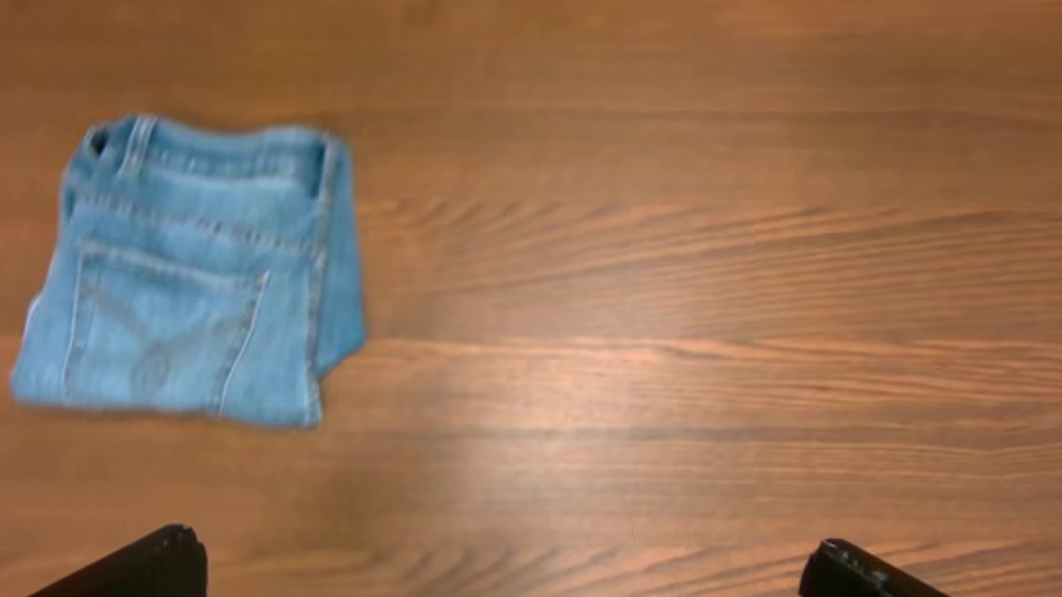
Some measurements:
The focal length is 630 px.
Jaw opening for the back pocket?
Options: 2.5 centimetres | 5.4 centimetres | 11.8 centimetres
11.8 centimetres

